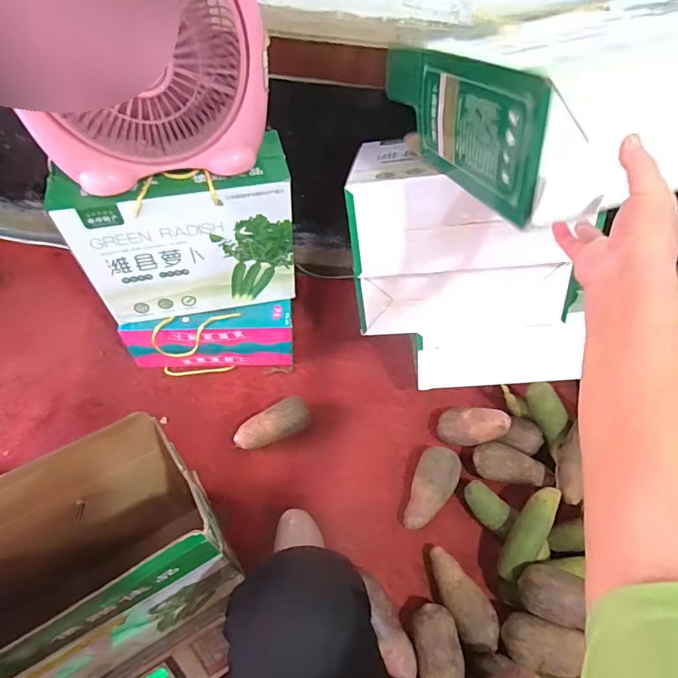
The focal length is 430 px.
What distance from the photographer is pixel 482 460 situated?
825 millimetres

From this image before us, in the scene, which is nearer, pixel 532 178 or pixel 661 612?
pixel 661 612

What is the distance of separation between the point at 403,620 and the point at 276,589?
462 millimetres

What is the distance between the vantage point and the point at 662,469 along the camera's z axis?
234 millimetres

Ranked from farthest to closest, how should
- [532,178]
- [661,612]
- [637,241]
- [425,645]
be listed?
[425,645] → [532,178] → [637,241] → [661,612]

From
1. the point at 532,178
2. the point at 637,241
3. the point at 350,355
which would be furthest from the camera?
the point at 350,355

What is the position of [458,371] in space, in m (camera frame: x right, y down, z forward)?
(0.231, 0.066, 0.840)

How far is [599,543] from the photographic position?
247mm

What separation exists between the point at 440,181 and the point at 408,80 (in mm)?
152

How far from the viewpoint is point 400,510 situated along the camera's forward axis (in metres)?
0.814

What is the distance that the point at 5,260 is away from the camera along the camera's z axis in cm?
119.0

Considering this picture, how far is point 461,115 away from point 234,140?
0.336 meters

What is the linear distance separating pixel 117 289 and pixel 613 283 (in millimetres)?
753

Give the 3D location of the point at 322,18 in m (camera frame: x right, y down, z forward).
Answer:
(-0.027, -0.531, 0.784)

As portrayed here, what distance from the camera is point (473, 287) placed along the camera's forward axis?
74.4 centimetres

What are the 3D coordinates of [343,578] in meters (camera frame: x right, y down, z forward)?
(0.004, 0.197, 0.338)

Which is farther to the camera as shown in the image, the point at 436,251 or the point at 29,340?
the point at 29,340

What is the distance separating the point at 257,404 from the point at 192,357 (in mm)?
179

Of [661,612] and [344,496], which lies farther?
[344,496]

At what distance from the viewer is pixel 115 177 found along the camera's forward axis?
654mm

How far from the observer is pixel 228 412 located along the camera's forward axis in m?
0.890

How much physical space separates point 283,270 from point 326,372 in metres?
0.238

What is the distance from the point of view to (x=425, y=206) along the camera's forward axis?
0.630 meters
